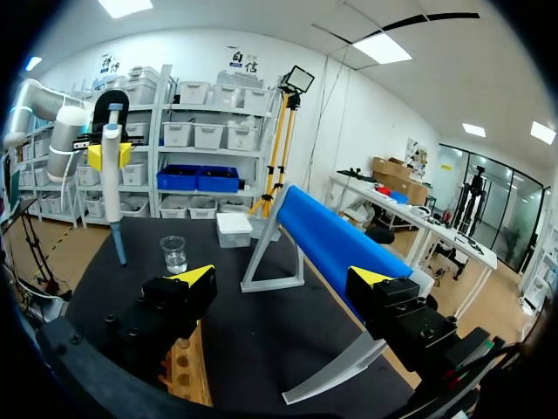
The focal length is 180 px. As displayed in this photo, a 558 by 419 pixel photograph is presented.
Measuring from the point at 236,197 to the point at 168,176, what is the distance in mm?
985

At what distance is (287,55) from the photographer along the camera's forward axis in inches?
75.63

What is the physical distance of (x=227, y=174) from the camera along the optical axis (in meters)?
2.04

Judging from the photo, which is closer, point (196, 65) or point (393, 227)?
point (196, 65)

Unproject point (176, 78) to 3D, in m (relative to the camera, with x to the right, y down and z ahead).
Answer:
(-1.265, -1.489, 1.540)

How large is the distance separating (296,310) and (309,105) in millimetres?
2555

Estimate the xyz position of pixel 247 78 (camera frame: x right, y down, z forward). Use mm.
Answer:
(-445, -1575, 1884)

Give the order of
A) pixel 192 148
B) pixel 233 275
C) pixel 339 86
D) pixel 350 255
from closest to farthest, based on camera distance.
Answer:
pixel 350 255, pixel 233 275, pixel 192 148, pixel 339 86

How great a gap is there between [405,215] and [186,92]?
234.3 cm

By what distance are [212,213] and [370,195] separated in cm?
168.4

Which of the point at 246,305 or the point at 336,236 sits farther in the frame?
the point at 246,305

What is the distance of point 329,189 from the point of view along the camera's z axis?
112.88 inches

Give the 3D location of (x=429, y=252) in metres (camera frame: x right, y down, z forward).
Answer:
(2.381, 0.790, 2.204)

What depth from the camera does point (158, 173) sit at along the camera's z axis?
59.02 inches

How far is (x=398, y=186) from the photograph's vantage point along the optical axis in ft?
8.60

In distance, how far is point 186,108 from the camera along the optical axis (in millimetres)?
1374

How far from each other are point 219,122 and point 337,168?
193.0 centimetres

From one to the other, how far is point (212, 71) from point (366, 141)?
267.1 centimetres

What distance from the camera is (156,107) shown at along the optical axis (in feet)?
4.15

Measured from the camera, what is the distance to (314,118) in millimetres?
2407

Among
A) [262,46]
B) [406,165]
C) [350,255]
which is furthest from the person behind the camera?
[406,165]

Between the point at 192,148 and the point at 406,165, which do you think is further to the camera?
the point at 406,165

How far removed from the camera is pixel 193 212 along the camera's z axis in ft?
5.71
